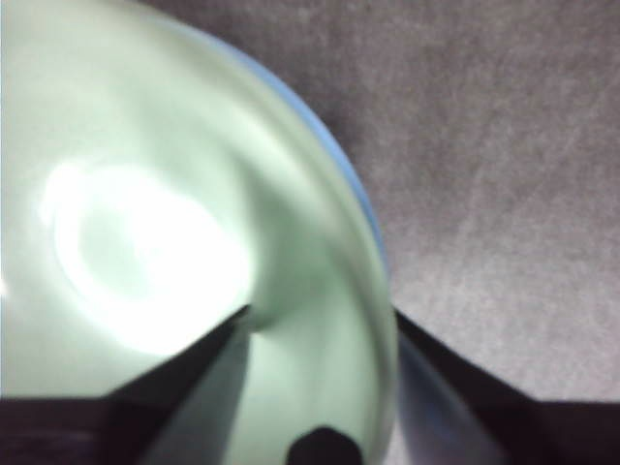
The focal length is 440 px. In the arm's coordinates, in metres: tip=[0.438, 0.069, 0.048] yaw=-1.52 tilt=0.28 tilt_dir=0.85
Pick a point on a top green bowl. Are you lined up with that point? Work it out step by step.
Top green bowl: pixel (146, 243)
Going straight down, the gripper lands at: (317, 315)
Gap right in the image ~ -0.062 m
Gap up in the image ~ 0.017 m
Image right, in the arm's axes = (cos(yaw), sin(yaw)) = (cos(-1.52), sin(-1.52)) = (0.051, -0.999)
Image up, in the arm's axes = (-sin(yaw), cos(yaw)) = (0.999, 0.051)
Move = gap right * image right + gap up * image up = -0.062 * (0.051, -0.999) + 0.017 * (0.999, 0.051) = (0.014, 0.063) m
New position = tip + move = (0.438, 0.069) + (0.014, 0.063) = (0.452, 0.132) m
Length of the move = sqrt(0.014**2 + 0.063**2) = 0.065 m
Lined up (within 0.02 m)? 0.065 >= 0.02, so no
